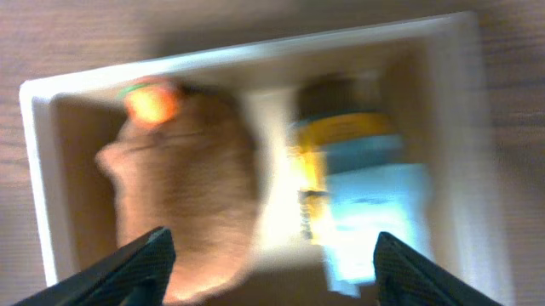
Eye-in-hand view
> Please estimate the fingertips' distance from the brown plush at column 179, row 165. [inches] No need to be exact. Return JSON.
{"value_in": 2}
